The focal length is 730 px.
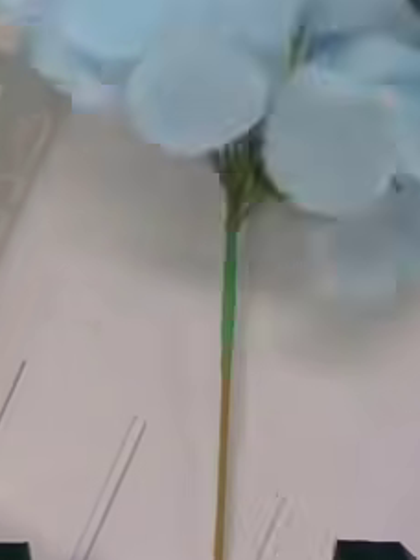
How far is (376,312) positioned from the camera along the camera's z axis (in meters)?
0.259

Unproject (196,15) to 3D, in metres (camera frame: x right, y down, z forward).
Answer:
(-0.003, -0.063, 0.167)

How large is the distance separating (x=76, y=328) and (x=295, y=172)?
130mm

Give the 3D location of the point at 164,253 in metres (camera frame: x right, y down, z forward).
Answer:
(-0.017, -0.010, 0.266)

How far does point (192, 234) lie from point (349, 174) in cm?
10.7

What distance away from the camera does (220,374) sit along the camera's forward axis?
0.869 feet

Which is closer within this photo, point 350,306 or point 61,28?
point 61,28

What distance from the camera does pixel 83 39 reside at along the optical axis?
178 mm

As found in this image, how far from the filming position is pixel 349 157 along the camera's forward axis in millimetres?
165

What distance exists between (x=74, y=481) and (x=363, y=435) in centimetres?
10.5

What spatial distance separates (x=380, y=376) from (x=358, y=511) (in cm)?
4.7

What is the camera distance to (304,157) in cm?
16.8

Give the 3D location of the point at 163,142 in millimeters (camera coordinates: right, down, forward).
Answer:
(-12, -34, 175)

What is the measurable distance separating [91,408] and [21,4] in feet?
0.481

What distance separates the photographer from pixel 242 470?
26.5 centimetres

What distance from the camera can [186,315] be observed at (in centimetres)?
26.6

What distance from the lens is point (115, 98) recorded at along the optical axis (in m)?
0.180

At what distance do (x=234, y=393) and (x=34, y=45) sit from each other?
0.461ft

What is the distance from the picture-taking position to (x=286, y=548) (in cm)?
26.3

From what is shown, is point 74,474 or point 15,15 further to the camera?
point 74,474

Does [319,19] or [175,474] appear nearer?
[319,19]
